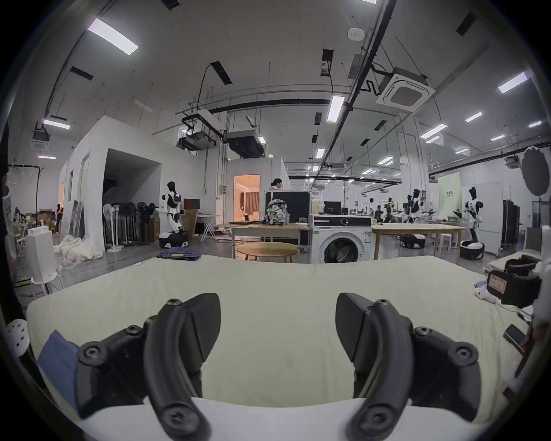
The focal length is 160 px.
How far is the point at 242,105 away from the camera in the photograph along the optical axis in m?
3.594

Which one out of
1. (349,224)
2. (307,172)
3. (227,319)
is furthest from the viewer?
(307,172)

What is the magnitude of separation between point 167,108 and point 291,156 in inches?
267.63

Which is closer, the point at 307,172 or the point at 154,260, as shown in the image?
the point at 154,260

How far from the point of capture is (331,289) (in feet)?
2.044

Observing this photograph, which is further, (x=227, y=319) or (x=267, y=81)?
(x=267, y=81)

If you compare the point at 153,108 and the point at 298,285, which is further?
the point at 153,108

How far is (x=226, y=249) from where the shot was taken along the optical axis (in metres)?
3.747

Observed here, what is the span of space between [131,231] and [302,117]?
7945 mm

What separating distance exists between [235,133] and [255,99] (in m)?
1.565

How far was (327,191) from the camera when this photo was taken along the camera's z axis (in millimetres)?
8153

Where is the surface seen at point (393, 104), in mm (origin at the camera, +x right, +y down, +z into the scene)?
(2570, -2547, 2338)

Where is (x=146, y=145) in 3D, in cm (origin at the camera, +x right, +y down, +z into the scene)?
(-362.4, -212.0, 332.2)

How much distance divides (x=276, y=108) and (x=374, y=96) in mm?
3991

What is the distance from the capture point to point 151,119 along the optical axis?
16.345ft

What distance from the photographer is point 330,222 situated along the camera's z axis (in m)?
1.447

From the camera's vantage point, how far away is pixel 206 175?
596.8 centimetres

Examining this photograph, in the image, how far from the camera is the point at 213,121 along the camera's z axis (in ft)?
12.416

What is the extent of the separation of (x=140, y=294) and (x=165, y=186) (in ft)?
16.338

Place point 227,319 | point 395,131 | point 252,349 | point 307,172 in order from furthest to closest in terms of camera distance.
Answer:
1. point 307,172
2. point 395,131
3. point 227,319
4. point 252,349

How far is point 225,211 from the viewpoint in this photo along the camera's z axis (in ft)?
21.931

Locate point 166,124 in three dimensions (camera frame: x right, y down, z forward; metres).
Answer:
(-4.679, -4.119, 5.175)

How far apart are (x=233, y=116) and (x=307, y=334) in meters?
7.506
